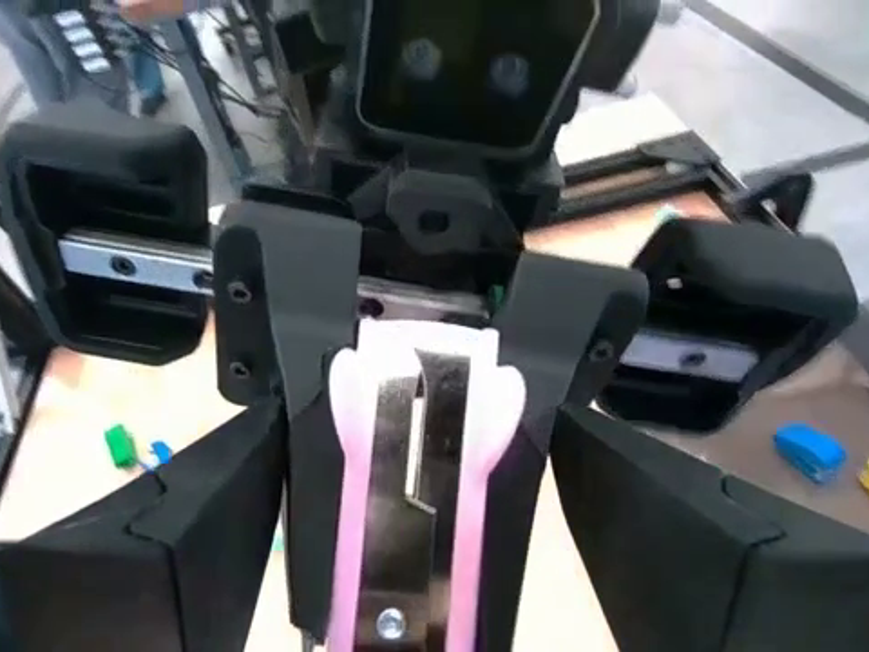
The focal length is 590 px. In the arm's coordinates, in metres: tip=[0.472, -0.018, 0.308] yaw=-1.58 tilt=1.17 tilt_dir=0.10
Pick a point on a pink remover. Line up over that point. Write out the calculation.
Pink remover: at (417, 433)
Spot straight below the gripper: (424, 424)
Offset right in the image: about 0.001 m
Offset up in the image: about -0.013 m
Image right, in the arm's axes = (cos(yaw), sin(yaw)) = (cos(-1.58), sin(-1.58)) = (-0.009, -1.000)
Image up, in the arm's axes = (-sin(yaw), cos(yaw)) = (1.000, -0.009)
Move = offset right * image right + offset up * image up = 0.001 * (-0.009, -1.000) + (-0.013) * (1.000, -0.009) = (-0.013, -0.001) m
Goal = tip + move = (0.472, -0.018) + (-0.013, -0.001) = (0.459, -0.019) m
Length of the move = sqrt((-0.013)^2 + (-0.001)^2) = 0.013 m
Already lined up (within 0.02 m)? 0.013 < 0.02, so yes
